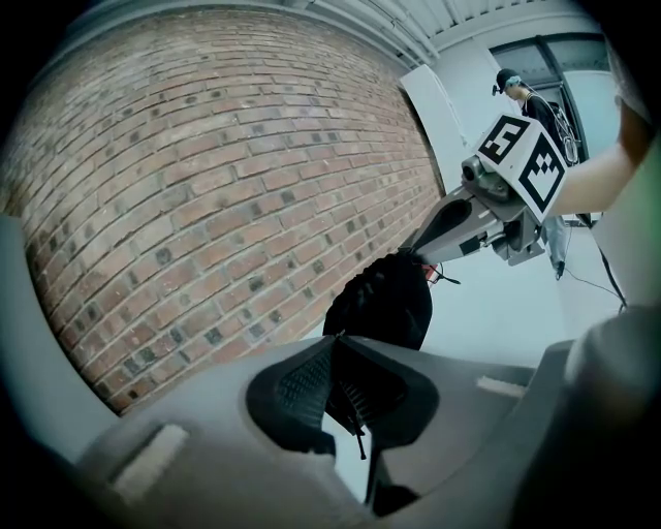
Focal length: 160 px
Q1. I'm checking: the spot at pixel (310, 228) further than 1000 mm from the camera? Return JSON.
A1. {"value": false}

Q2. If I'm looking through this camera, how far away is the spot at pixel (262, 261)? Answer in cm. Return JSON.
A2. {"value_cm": 40.0}

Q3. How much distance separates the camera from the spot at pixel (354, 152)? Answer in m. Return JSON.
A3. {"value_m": 0.571}

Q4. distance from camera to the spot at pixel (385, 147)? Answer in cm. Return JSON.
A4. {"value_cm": 69.3}

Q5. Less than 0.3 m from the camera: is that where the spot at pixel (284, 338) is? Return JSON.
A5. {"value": false}

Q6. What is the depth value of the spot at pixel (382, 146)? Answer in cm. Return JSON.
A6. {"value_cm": 67.7}

